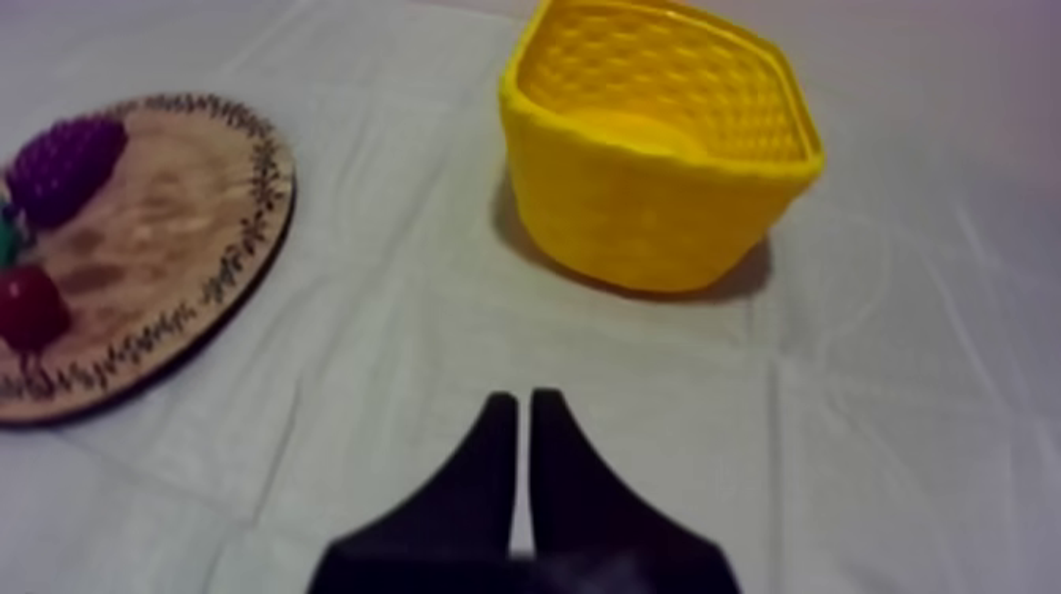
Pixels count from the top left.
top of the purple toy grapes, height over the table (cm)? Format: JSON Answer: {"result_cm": 4.6}
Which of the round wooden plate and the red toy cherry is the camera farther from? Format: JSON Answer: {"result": "round wooden plate"}
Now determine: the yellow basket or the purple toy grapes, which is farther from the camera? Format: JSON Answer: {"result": "yellow basket"}
